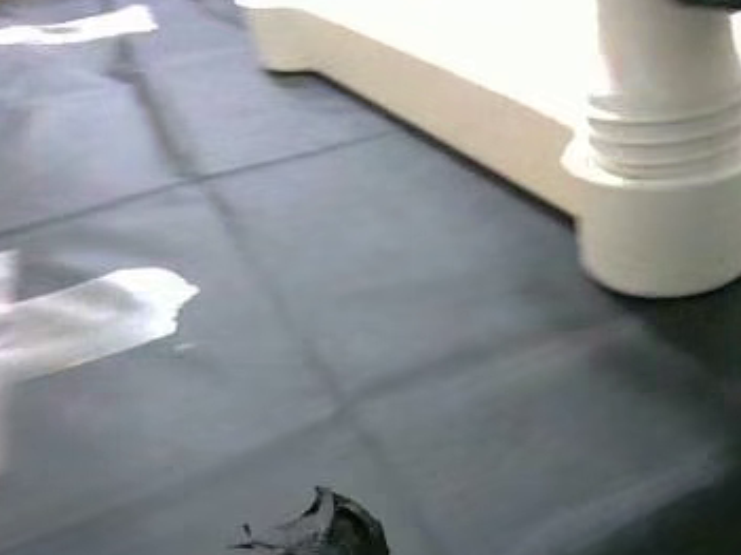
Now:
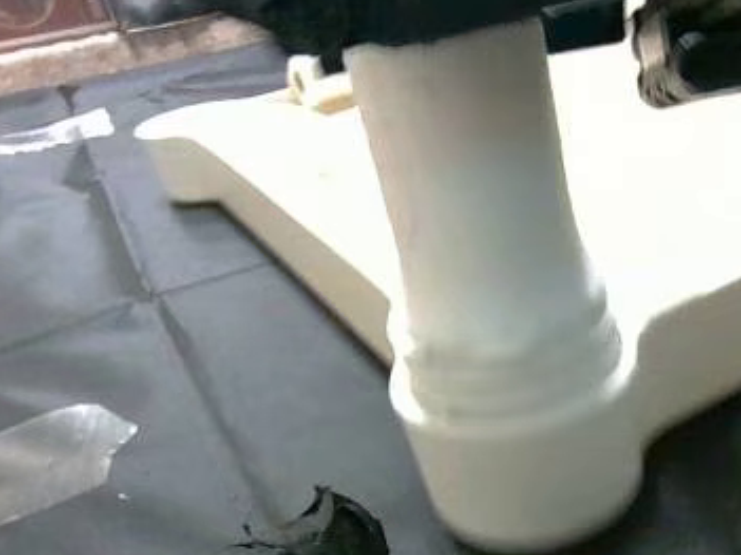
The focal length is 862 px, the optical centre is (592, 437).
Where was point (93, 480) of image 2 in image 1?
[154, 333]
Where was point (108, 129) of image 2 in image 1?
[149, 25]
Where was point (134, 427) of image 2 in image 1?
[195, 288]
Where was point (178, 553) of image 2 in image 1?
[236, 397]
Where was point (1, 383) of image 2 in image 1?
[57, 248]
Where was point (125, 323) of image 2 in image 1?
[174, 201]
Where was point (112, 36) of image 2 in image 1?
out of view
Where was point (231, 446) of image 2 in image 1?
[282, 309]
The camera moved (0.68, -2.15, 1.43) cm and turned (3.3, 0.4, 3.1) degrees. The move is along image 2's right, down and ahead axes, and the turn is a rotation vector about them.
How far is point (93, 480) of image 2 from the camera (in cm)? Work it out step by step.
In image 1: (154, 333)
Lens distortion: small
Corrected for the turn = (154, 333) rotated by (-3.3, -0.4, -3.1) degrees = (145, 407)
Shift in y = 407 − 480 = -73 px
Pixels from centre = 407 − 437 = -30 px
Depth = (focal length × move down − pixels from centre × move ahead) ÷ shift = (862 × (-2.15) − (-30) × 1.43) ÷ (-73) = (-1853.3 − (-42.9)) ÷ (-73) = -1810.4 ÷ (-73) = 24.8 cm
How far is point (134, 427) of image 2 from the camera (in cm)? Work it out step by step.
In image 1: (195, 288)
Lens distortion: small
Corrected for the turn = (195, 288) rotated by (-3.3, -0.4, -3.1) degrees = (185, 360)
Shift in y = 360 − 427 = -67 px
Pixels from centre = 360 − 437 = -77 px
Depth = (focal length × move down − pixels from centre × move ahead) ÷ shift = (862 × (-2.15) − (-77) × 1.43) ÷ (-67) = (-1853.3 − (-110.11)) ÷ (-67) = -1743.19 ÷ (-67) = 26.0 cm
